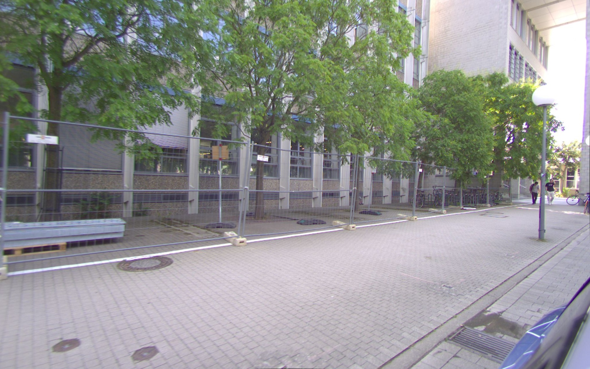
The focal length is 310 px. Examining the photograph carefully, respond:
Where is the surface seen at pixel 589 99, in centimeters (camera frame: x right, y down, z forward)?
(2086, -547, 2135)

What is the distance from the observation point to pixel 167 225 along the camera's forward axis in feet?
26.2

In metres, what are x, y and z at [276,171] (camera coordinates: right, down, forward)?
(-0.87, -0.55, 17.95)

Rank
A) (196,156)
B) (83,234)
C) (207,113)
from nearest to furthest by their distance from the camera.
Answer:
1. (83,234)
2. (207,113)
3. (196,156)

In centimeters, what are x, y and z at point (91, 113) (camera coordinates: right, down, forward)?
(-346, -112, 530)

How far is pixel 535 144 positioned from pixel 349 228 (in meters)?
15.1

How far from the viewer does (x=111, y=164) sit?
39.6ft

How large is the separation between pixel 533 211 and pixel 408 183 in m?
11.3

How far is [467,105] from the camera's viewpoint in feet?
47.1

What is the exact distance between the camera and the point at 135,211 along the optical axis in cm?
1262

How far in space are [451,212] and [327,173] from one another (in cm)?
851

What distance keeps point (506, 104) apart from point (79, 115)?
2071cm

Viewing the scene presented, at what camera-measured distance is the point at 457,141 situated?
1435 centimetres

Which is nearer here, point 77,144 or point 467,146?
point 77,144

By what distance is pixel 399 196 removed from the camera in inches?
1035

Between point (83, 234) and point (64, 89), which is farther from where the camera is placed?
point (64, 89)

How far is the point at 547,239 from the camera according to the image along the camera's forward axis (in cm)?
785

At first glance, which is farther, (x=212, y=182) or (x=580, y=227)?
(x=212, y=182)

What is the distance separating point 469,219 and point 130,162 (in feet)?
42.8

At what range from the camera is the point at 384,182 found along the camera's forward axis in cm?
2466

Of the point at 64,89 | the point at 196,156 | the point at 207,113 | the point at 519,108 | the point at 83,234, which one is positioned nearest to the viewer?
the point at 83,234

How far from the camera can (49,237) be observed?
198 inches

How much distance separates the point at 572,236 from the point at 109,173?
614 inches
